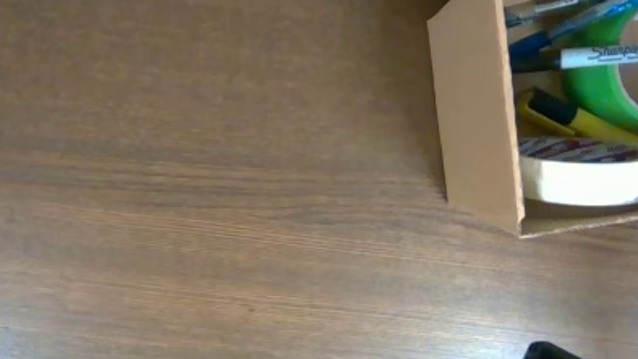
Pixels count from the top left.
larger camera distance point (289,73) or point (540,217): point (289,73)
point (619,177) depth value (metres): 0.32
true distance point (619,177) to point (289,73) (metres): 0.21
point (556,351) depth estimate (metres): 0.09
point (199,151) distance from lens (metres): 0.37
